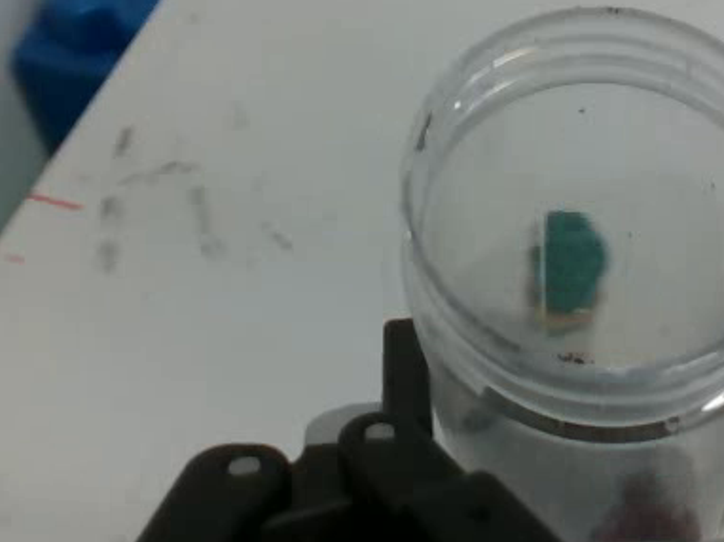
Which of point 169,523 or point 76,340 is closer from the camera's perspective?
point 169,523

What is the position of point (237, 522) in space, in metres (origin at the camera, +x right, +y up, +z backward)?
(-0.014, -0.028, -0.129)

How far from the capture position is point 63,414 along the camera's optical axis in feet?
1.831

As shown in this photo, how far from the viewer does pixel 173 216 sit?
0.622m

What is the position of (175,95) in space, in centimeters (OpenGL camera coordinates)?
(-10.9, 10.3, -67.2)

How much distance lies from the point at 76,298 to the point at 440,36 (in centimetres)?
26.5

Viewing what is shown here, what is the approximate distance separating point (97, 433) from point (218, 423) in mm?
57

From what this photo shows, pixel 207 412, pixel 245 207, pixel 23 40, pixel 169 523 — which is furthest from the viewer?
pixel 23 40

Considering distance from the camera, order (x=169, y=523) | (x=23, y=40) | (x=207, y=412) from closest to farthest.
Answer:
(x=169, y=523) < (x=207, y=412) < (x=23, y=40)

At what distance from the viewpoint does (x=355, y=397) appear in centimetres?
55.4

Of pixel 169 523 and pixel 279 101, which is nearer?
pixel 169 523

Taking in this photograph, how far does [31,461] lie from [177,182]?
171mm

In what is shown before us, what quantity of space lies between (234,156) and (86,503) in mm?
209

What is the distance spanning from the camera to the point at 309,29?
0.697 m

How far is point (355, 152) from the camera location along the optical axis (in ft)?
2.101

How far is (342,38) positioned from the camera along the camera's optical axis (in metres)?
0.691

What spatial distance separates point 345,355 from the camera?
56.7 centimetres

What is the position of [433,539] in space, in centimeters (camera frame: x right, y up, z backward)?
(0.7, -2.6, -11.3)

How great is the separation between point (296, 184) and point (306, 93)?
0.221ft

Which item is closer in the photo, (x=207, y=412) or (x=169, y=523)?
(x=169, y=523)

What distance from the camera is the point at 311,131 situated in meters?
0.651

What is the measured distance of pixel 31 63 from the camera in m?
0.805

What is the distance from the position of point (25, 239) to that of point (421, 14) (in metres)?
0.269
